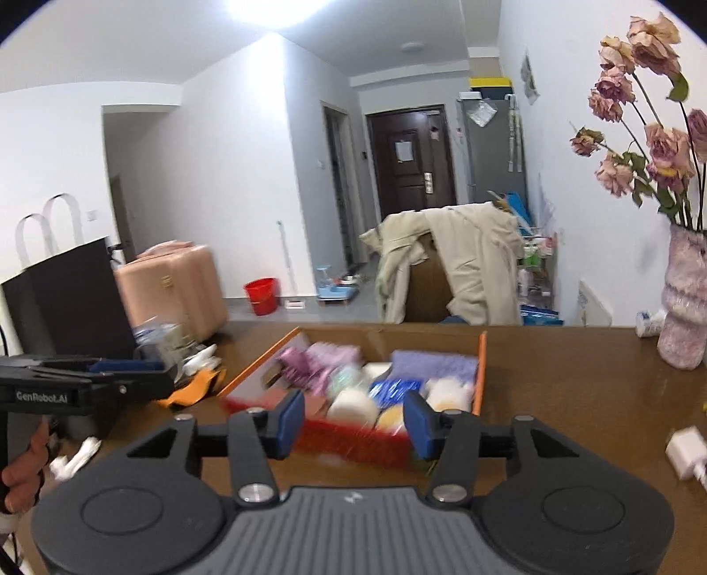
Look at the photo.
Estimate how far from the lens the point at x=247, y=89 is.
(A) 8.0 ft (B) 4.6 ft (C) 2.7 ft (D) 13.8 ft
(A)
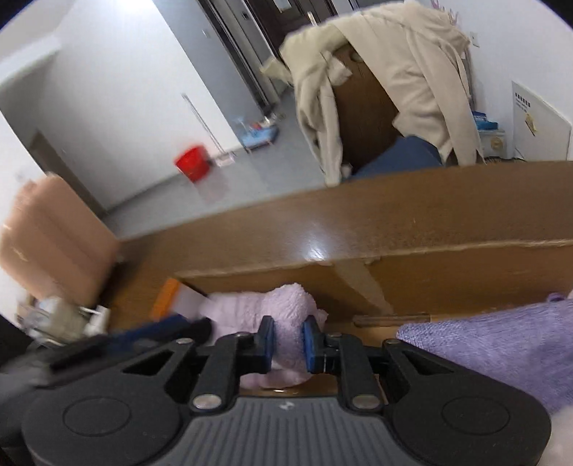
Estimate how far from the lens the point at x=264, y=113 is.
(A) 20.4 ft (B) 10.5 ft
(B)
